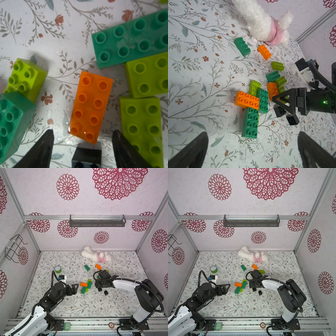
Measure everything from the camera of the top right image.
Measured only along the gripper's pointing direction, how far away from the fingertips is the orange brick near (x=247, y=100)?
5.3 in
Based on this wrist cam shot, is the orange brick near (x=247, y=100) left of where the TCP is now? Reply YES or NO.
YES
